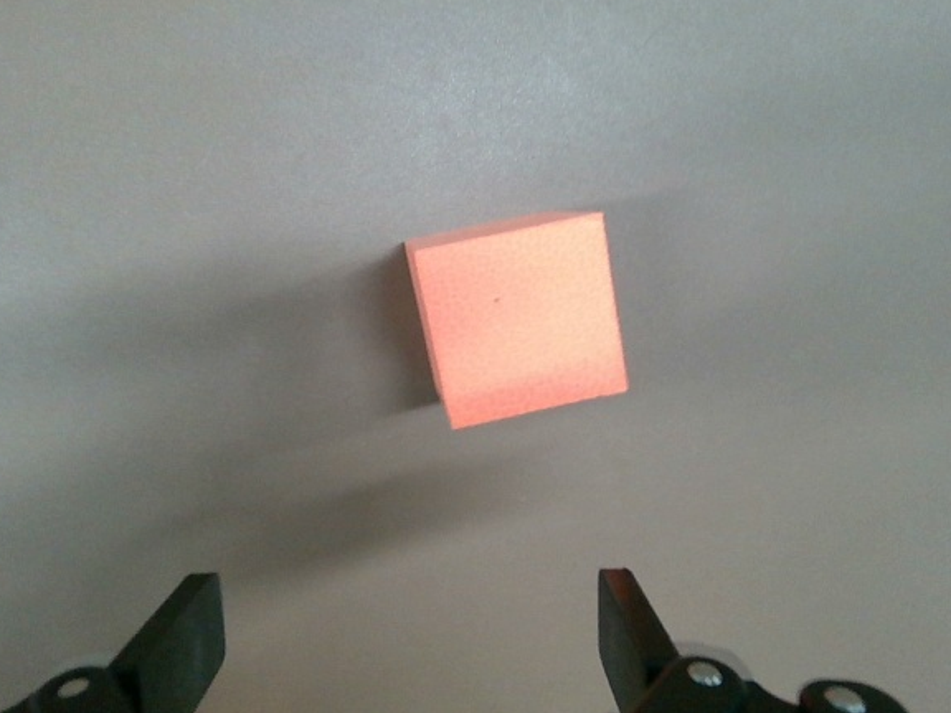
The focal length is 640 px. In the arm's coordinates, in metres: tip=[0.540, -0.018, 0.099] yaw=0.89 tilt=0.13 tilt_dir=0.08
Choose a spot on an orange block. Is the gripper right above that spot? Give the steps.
Orange block: pixel (514, 294)
Where the gripper would land: (403, 437)
Gap right in the image: about 0.037 m
Gap up in the image: about 0.066 m
Image right, in the arm's axes = (cos(yaw), sin(yaw)) = (cos(0.89), sin(0.89)) = (0.629, 0.777)
Image up, in the arm's axes = (-sin(yaw), cos(yaw)) = (-0.777, 0.629)
Move = gap right * image right + gap up * image up = 0.037 * (0.629, 0.777) + 0.066 * (-0.777, 0.629) = (-0.028, 0.070) m
New position = tip + move = (0.540, -0.018) + (-0.028, 0.070) = (0.512, 0.052) m
Length of the move = sqrt((-0.028)^2 + 0.070^2) = 0.075 m
Lined up (within 0.02 m)? 0.075 >= 0.02, so no
